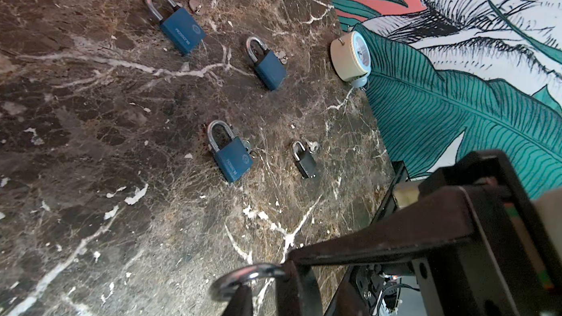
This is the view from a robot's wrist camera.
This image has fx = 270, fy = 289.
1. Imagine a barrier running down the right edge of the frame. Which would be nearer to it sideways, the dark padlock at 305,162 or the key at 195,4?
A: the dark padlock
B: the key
A: the dark padlock
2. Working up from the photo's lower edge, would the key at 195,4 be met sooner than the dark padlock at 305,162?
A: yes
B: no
B: no
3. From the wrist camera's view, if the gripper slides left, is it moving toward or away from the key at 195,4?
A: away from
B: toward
B: toward
